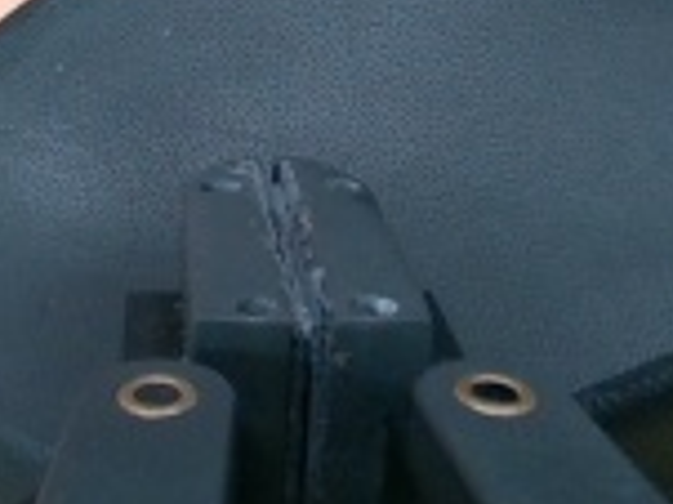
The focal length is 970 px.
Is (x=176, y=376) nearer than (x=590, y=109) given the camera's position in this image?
Yes

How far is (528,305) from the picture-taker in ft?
0.319

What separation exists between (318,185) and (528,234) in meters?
0.025

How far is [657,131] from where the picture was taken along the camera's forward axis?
116 millimetres

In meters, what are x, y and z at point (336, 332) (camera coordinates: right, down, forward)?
(0.000, 0.006, 0.076)

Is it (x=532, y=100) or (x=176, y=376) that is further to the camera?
(x=532, y=100)

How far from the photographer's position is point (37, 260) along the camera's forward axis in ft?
0.333

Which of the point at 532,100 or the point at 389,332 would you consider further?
the point at 532,100

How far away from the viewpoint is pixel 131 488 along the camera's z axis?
0.061 m

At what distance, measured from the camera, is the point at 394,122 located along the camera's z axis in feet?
0.380

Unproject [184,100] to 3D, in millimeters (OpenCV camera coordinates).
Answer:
(-18, -18, 111)

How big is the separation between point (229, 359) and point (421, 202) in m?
0.035

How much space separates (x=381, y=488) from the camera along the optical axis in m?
0.082

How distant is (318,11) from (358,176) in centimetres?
3.4

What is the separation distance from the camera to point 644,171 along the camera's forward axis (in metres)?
0.115

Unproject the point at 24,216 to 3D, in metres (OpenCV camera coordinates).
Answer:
(-0.038, -0.004, 0.113)

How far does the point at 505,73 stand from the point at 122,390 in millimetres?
69

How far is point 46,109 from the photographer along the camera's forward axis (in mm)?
123

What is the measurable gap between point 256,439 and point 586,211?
53 millimetres

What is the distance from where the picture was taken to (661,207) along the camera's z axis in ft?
0.373
